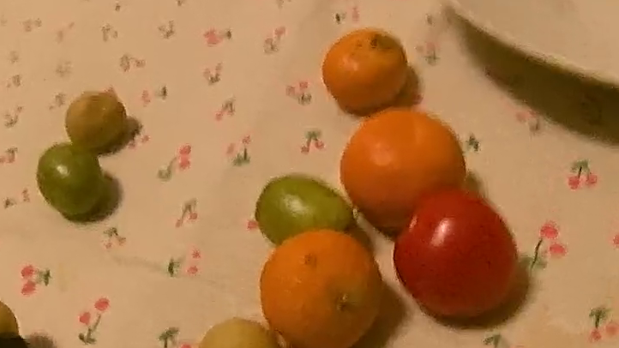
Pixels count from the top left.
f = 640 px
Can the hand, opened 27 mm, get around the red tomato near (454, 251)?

no

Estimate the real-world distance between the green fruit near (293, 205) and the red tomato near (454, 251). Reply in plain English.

Close to 56 mm.

